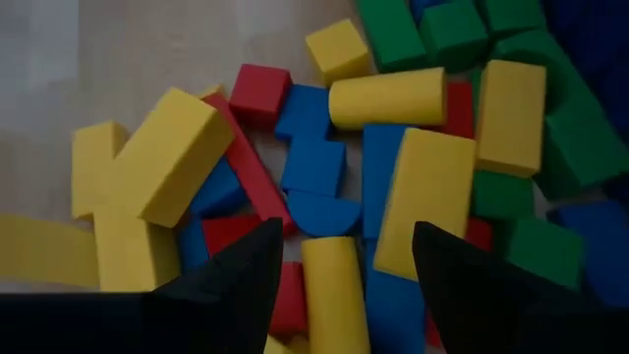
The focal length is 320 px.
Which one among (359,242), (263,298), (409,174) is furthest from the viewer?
(359,242)

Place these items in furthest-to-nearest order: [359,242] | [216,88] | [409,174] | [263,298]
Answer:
[216,88]
[359,242]
[409,174]
[263,298]

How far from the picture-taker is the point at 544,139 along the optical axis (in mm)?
166

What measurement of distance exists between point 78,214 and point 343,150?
162mm

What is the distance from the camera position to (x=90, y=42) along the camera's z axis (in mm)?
251

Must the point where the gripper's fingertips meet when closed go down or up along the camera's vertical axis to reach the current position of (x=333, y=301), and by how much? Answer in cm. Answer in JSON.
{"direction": "down", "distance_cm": 3.7}

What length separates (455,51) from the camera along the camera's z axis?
0.19 meters

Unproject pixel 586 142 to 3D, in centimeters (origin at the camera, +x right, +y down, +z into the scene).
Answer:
(13.4, -1.8, 15.7)

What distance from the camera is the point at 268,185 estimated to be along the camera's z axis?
16.9 centimetres

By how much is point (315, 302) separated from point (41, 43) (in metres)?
0.30

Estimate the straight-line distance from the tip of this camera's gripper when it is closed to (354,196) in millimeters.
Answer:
81

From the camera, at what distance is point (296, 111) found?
0.19 metres

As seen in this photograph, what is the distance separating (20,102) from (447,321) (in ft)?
1.04

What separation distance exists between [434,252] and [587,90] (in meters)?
0.15

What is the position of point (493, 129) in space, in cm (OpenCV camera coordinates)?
(9.1, -2.5, 16.2)

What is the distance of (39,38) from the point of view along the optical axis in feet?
0.84

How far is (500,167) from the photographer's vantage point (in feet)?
0.53

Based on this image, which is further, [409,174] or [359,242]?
[359,242]

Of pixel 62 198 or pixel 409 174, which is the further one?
pixel 62 198

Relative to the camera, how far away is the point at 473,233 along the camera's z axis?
162 mm

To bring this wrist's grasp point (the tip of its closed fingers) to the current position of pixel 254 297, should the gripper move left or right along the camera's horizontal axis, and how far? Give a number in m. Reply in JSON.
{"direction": "left", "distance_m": 0.025}

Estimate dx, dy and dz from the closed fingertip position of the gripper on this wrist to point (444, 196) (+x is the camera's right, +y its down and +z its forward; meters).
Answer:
(0.042, -0.011, 0.020)

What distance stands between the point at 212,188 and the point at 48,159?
0.467ft

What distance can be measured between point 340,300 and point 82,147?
189 millimetres

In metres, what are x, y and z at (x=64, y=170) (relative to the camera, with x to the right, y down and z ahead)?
(-0.173, -0.005, 0.218)

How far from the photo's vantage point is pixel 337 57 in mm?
189

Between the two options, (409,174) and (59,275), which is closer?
(409,174)
